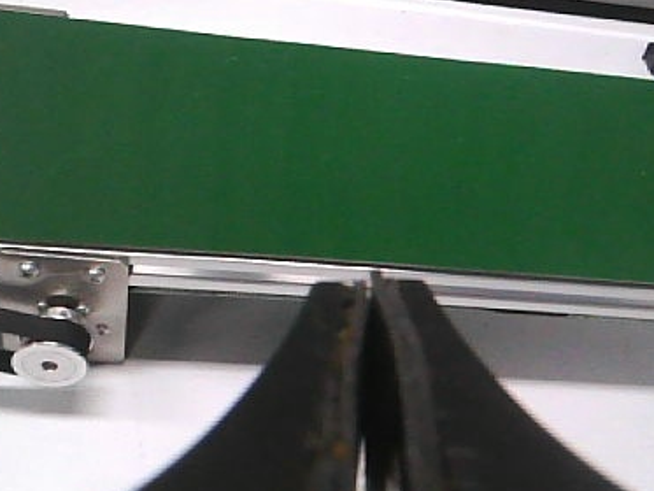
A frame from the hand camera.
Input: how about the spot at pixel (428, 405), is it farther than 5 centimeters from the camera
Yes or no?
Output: yes
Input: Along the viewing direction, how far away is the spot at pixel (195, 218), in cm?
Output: 35.6 centimeters.
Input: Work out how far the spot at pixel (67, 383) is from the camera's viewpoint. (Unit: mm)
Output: Around 357 millimeters.
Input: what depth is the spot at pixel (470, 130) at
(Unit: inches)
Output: That's 16.5 inches.
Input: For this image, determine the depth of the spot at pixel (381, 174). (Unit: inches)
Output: Estimated at 15.3 inches.
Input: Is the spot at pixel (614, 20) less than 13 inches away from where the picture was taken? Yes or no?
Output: no
